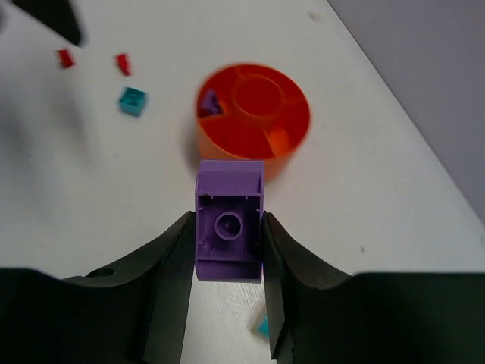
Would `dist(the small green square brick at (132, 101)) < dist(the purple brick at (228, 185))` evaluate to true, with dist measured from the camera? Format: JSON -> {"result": "no"}
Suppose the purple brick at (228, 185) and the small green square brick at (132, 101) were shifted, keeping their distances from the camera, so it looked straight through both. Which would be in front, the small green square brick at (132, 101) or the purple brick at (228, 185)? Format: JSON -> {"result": "the purple brick"}
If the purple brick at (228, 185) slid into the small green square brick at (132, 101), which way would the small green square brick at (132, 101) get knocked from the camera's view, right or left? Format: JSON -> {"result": "left"}
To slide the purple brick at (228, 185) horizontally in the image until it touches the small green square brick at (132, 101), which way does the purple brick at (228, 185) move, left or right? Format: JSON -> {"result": "left"}
